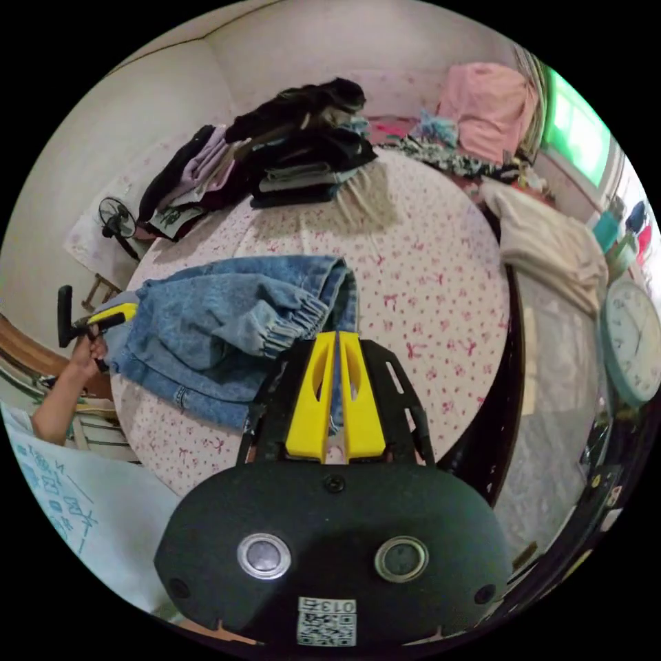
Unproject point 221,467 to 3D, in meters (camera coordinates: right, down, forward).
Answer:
(-0.217, 0.254, 0.290)

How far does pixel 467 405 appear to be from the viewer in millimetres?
269

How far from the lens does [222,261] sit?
1.348 feet

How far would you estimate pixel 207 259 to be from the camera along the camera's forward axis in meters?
0.52

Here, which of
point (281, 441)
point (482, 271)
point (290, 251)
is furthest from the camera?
point (290, 251)

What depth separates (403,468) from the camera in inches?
1.88

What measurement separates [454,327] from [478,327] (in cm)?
5.6

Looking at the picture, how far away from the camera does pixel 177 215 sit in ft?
1.81

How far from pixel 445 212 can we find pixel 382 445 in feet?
2.03

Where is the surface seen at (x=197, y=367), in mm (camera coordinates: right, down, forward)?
(-268, 60, 325)

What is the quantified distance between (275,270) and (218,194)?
531 millimetres

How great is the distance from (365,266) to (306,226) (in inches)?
8.92

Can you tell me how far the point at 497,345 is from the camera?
0.29 meters

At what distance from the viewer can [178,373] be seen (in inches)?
12.85

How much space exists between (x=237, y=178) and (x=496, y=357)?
98.8 cm

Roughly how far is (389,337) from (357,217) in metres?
0.35

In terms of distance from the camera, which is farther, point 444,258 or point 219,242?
point 219,242

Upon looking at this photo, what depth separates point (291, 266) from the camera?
0.37 metres

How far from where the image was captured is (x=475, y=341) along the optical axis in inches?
11.87

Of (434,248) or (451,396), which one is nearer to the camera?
(451,396)

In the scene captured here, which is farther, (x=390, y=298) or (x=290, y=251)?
(x=290, y=251)

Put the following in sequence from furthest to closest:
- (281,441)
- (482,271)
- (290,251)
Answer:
1. (290,251)
2. (482,271)
3. (281,441)

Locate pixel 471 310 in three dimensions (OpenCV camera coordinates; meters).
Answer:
(0.275, -0.053, 0.323)
